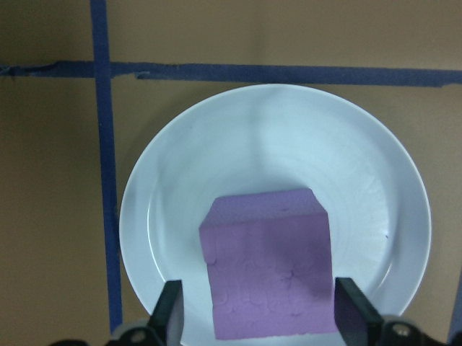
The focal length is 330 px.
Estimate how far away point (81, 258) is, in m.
0.235
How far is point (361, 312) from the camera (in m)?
0.120
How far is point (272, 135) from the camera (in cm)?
20.3
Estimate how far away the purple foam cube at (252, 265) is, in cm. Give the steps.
Real size ≈ 5.8 cm
Edges: (207, 269), (331, 259)
Size in the image = √((331 − 207)² + (269 − 259)²) = 124 px
Depth = focal length × real size ÷ size in the image = 330 × 5.8 ÷ 124 = 15.4 cm
